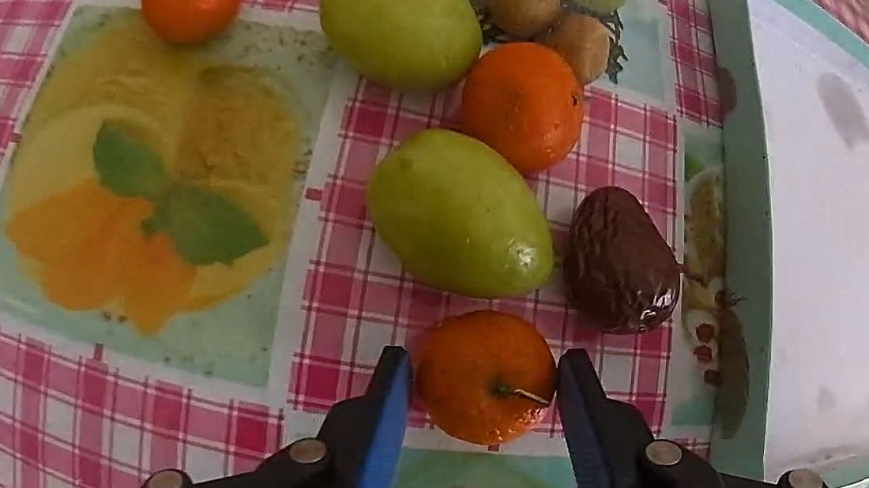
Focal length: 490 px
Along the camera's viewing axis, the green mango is 11 cm out.
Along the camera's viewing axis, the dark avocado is 13 cm out.
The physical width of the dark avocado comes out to 3 cm.
